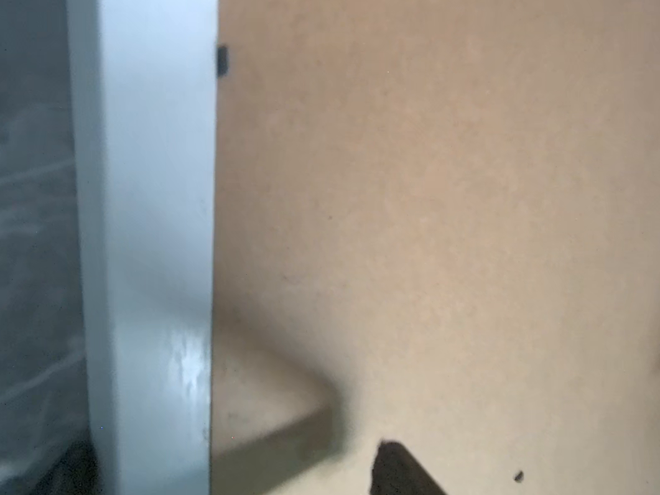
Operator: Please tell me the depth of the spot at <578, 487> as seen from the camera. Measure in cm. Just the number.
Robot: 21.2
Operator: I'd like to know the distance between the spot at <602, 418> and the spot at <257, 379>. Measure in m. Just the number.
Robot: 0.178
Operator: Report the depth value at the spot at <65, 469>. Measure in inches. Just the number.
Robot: 2.8
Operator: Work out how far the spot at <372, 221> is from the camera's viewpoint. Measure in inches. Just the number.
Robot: 3.8
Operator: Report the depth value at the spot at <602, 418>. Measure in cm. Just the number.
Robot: 20.7
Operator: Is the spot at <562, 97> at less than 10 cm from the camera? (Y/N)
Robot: N
